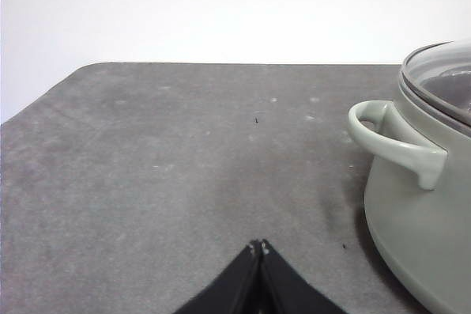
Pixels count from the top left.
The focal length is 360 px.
The gap from the gripper tips to the lid near (x=463, y=76) is around 26.2 centimetres.
The separation between the fingertips and the steamer near (x=442, y=226) measures 12.6 centimetres.
